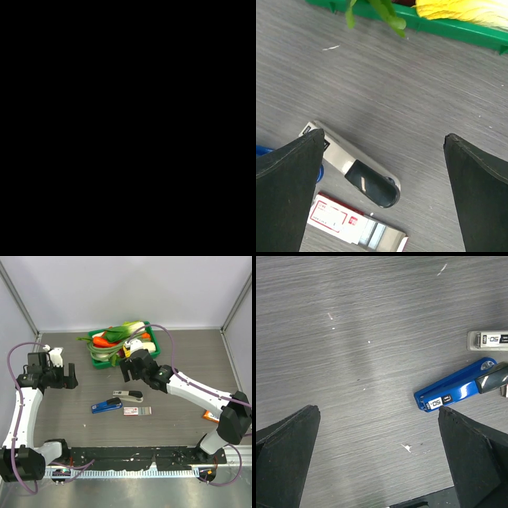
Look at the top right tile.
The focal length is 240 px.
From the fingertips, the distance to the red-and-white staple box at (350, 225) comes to 21.0 centimetres.
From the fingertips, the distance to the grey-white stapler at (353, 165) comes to 13.6 centimetres.
